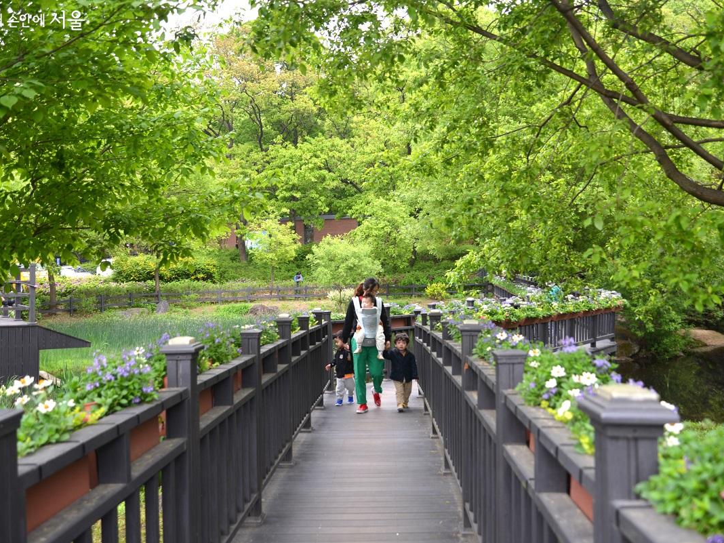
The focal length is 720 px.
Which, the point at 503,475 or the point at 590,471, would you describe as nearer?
the point at 590,471

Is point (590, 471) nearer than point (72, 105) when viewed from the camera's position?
Yes

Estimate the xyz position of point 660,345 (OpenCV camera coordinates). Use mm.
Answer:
(9404, 2327, 22832)

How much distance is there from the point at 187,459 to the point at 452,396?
3.05 m

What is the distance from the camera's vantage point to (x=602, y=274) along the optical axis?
63.4ft

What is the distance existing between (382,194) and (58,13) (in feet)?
121

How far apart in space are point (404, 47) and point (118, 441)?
6.70 metres

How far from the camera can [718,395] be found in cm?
1783

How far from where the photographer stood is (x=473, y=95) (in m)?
9.19

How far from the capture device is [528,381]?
3098 millimetres

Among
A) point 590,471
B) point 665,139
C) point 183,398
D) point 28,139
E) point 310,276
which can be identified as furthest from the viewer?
point 310,276

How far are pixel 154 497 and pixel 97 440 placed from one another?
2.56 ft

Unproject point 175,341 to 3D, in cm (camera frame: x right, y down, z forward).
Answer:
(-91, 34, 354)

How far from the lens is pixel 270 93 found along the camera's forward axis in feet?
148

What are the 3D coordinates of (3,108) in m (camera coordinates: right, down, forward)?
(-2.45, -1.12, 4.94)

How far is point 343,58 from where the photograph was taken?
326 inches

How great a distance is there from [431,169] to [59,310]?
27421 mm

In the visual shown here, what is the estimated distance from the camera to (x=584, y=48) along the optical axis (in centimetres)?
780

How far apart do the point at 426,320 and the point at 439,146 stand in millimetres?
2413

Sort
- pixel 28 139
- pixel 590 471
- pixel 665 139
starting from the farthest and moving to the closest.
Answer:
pixel 665 139 → pixel 28 139 → pixel 590 471

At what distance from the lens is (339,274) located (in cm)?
3662

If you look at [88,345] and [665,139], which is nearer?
[665,139]

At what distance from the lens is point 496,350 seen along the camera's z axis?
3530 millimetres
